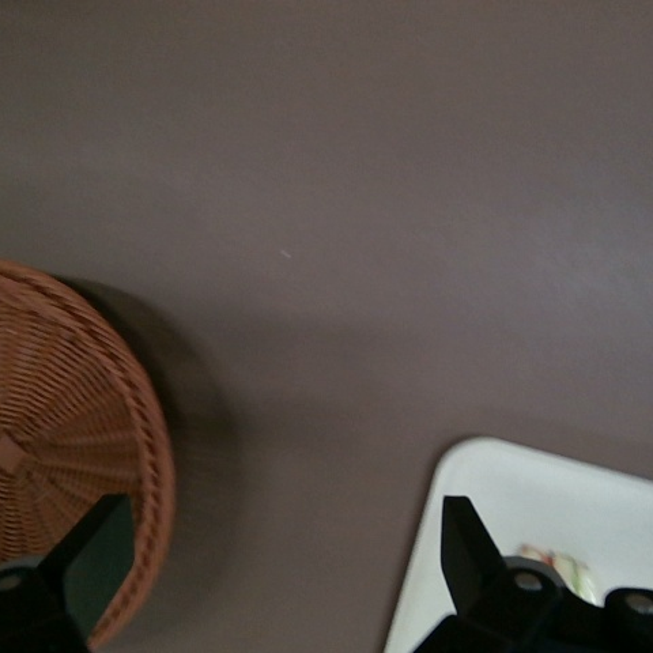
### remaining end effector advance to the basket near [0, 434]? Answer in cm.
Around 23 cm

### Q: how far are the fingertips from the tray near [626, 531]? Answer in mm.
Around 285 mm

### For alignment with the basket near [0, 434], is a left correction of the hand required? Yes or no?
Yes

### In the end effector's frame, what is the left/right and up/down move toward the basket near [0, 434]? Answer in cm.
Left by 24 cm, down by 6 cm

